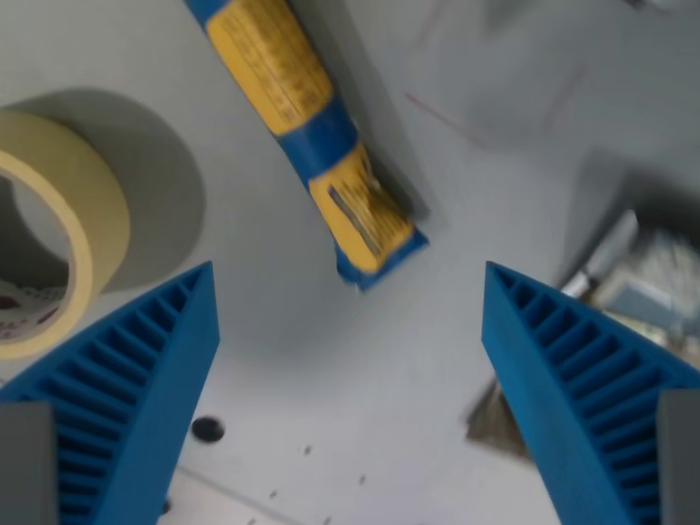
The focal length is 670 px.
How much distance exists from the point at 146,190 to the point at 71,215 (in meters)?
0.051

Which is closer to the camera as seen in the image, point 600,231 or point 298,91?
point 298,91

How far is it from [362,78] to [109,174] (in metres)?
0.121

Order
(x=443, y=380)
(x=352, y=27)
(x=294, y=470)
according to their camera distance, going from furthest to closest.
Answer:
(x=294, y=470), (x=443, y=380), (x=352, y=27)

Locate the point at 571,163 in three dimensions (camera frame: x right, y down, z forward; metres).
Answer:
(0.100, -0.045, 0.305)

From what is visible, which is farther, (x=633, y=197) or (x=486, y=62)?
(x=633, y=197)

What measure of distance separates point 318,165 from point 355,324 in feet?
0.323

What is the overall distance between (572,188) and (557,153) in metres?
0.019

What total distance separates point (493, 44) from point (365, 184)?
8.1 cm

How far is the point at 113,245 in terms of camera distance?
299mm

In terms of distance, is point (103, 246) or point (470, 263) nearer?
point (103, 246)

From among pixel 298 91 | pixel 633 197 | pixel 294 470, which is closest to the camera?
pixel 298 91

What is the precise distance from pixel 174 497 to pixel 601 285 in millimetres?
259

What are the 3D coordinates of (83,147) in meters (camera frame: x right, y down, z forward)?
(-0.117, -0.050, 0.298)

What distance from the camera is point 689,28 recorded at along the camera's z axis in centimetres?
28.2

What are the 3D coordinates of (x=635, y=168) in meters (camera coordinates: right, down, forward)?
(0.129, -0.042, 0.306)

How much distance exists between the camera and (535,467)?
374 millimetres

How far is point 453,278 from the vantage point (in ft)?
1.078

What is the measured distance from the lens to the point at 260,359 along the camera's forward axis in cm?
34.8

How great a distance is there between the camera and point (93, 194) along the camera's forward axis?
0.286m

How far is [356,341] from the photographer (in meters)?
0.343

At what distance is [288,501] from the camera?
38.5cm

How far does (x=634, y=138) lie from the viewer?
0.987ft
